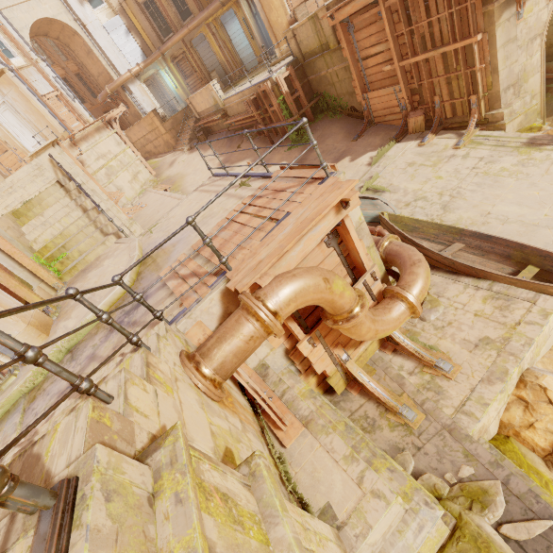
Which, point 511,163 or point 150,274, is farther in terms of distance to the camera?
point 511,163

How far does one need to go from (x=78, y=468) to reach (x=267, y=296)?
2.49m

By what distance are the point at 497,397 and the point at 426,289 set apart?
1905 millimetres

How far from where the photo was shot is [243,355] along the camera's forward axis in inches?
138

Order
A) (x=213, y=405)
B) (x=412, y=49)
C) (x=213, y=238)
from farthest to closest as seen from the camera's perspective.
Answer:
(x=412, y=49) > (x=213, y=238) > (x=213, y=405)

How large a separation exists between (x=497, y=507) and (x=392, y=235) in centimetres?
448

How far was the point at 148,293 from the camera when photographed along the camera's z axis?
5.32 meters

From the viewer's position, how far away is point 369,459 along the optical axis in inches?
147

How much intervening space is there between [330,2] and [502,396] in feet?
47.0

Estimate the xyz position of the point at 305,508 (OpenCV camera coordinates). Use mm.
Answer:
(304, 2482, 3265)

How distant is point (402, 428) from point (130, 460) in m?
4.71

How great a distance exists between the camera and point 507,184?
342 inches

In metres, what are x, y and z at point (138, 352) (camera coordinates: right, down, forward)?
(-1.26, 0.69, 2.74)

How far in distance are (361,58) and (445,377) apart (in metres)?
12.7

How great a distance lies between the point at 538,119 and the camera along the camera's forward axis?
10291 mm

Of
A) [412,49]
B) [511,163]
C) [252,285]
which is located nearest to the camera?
[252,285]

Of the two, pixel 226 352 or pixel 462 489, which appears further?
pixel 462 489

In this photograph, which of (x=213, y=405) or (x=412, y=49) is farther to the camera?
(x=412, y=49)

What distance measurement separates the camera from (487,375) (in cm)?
488

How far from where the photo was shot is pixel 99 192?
11.1 m

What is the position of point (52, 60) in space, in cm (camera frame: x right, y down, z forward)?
(-2210, -2124, 2923)

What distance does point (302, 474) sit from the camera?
11.6ft

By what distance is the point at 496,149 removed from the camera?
9629 mm
